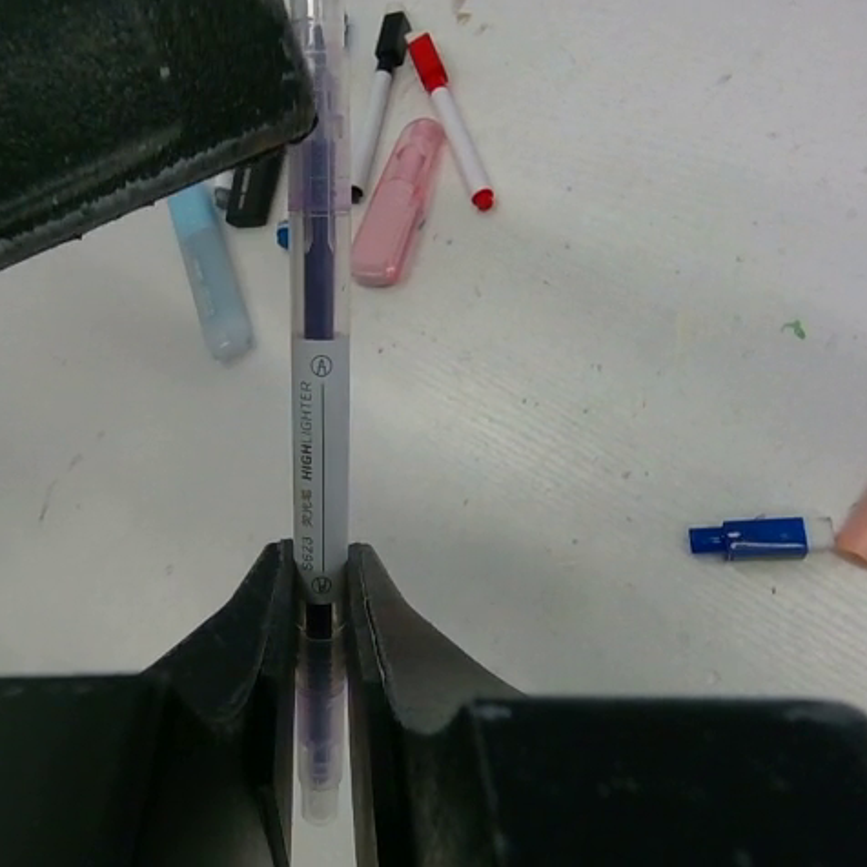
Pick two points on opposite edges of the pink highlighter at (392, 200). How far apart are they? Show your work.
Actual size ≈ 2.6 cm
Edge pixels: (374, 193), (425, 213)
Size in the image = √((425 − 374)² + (213 − 193)²) = 55 px
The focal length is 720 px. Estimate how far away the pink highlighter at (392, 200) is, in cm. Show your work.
Depth = focal length × actual size / size in the image = 720 × 2.6 / 55 = 34.0 cm
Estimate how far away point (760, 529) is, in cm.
22.7
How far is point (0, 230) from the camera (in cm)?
6.5
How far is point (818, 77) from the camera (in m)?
0.271
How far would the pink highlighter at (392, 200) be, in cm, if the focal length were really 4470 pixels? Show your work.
Depth = focal length × actual size / size in the image = 4470 × 2.6 / 55 = 211.3 cm
